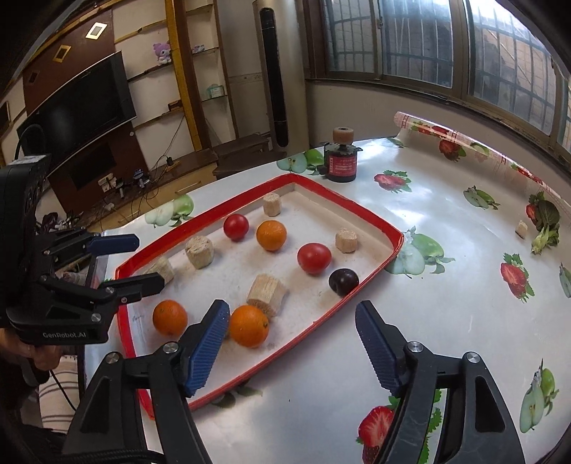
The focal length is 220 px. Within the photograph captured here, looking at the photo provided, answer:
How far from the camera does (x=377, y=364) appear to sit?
0.08 meters

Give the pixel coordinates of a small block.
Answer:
[522,228]

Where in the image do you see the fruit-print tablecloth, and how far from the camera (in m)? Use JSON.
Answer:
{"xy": [445, 292], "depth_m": 0.189}

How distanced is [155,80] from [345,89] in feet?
5.28

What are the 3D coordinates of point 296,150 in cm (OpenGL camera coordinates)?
(4.5, 89.5, -192.5)

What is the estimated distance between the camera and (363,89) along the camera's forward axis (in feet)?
4.06

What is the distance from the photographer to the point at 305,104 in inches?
65.33

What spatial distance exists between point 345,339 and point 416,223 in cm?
19.2

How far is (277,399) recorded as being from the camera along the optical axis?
14.3cm

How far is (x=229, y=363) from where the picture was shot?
16.6cm

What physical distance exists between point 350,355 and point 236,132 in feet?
6.79

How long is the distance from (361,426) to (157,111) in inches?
87.28

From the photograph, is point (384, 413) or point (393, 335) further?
point (384, 413)

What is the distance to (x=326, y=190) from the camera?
0.29 metres

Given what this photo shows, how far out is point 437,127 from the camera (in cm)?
34.9

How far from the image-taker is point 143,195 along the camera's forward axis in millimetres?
1387

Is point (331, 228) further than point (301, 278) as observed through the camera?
Yes

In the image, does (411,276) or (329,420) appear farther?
(411,276)

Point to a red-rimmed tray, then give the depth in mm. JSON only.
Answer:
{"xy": [357, 210], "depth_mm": 260}

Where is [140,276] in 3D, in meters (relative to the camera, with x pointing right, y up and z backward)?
(-0.113, -0.023, -0.135)

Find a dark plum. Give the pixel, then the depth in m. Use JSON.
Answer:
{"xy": [343, 281], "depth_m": 0.194}
